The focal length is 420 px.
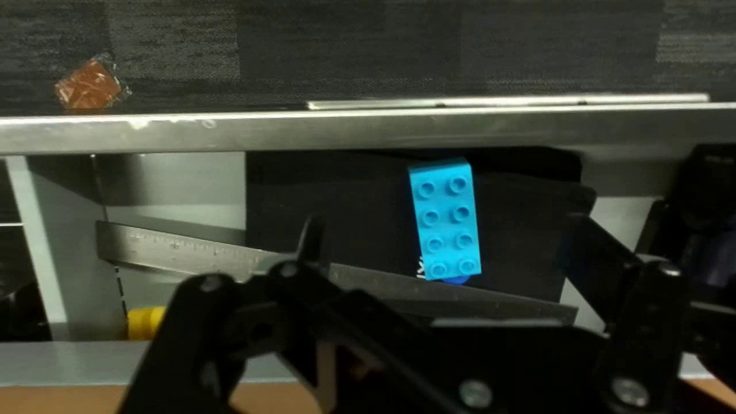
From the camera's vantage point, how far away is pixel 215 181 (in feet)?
0.957

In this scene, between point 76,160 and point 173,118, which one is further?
point 76,160

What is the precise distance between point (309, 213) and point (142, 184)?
122 mm

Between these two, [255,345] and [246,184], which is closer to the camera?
[255,345]

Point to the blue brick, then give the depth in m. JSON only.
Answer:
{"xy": [445, 221], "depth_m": 0.253}

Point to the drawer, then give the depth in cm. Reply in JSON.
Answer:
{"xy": [229, 134], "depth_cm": 20.2}

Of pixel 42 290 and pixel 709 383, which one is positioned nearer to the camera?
pixel 709 383

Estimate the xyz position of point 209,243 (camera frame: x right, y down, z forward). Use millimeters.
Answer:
(-106, 23, 278)

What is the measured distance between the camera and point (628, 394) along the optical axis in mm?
67

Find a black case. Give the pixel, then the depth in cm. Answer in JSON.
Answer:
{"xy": [356, 212], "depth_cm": 27.3}

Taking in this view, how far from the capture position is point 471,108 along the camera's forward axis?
208 mm

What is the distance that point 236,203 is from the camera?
0.966 feet

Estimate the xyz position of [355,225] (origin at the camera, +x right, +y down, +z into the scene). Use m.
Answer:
(-0.010, 0.011, 0.275)

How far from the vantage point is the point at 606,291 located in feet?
0.428

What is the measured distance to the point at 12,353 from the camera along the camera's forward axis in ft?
0.743

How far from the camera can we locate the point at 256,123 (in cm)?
20.1

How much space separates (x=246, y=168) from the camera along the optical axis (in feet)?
0.872

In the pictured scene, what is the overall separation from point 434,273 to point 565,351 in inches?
6.77

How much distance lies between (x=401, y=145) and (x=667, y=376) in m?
0.156

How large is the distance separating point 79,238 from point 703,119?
0.368 metres
